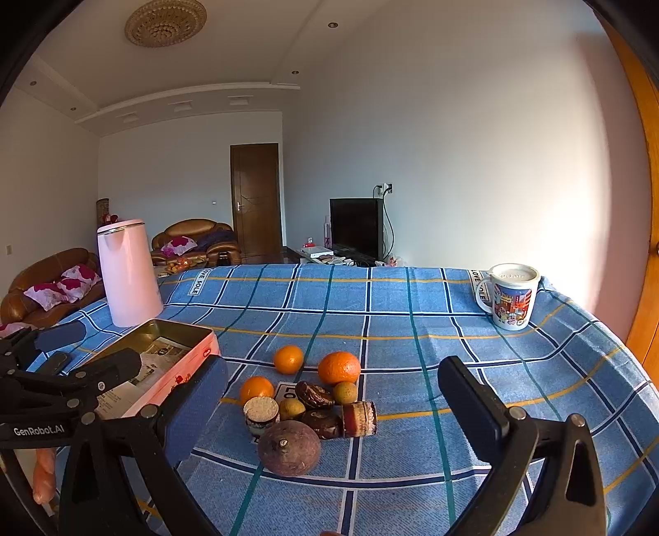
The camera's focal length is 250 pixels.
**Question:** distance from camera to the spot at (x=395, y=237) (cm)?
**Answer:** That's 178.6cm.

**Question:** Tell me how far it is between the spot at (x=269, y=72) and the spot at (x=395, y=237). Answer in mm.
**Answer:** Best guess: 2935mm.

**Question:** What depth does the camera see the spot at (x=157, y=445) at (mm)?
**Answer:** Somewhere near 47mm.

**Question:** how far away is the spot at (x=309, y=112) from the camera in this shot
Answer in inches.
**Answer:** Estimated at 109.3in.

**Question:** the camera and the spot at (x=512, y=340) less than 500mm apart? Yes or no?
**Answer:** yes

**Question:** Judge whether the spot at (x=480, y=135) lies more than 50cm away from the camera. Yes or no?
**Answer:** yes

